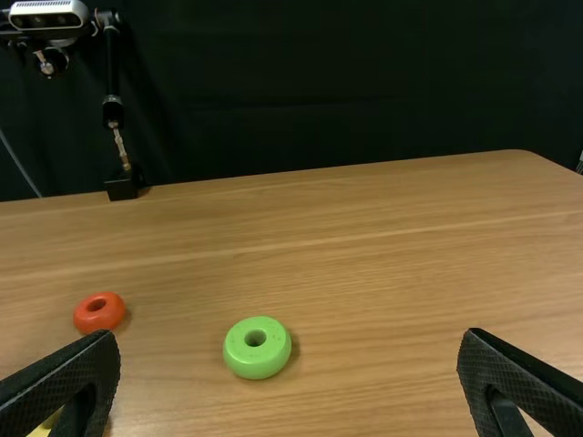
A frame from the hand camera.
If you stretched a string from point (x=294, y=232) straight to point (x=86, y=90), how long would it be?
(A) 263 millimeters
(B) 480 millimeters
(B) 480 millimeters
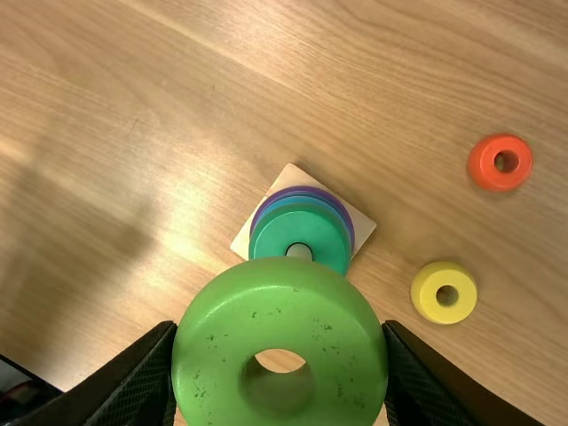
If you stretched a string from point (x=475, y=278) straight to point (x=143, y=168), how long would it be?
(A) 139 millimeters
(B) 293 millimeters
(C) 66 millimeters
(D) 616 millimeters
(B) 293 millimeters
